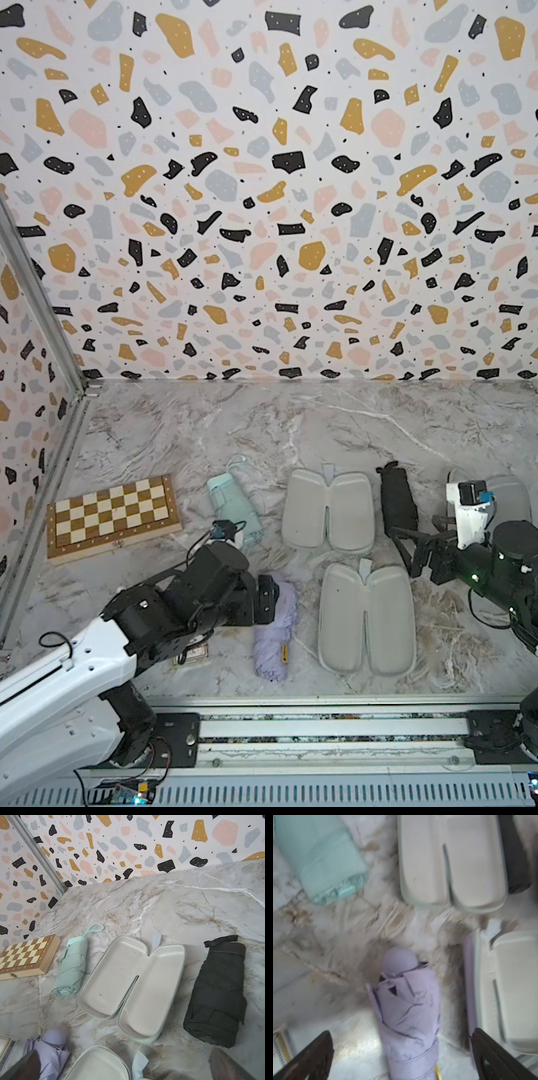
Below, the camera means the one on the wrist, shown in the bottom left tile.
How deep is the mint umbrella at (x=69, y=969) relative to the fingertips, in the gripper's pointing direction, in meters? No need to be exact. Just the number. 0.28
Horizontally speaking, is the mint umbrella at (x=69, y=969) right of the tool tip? nope
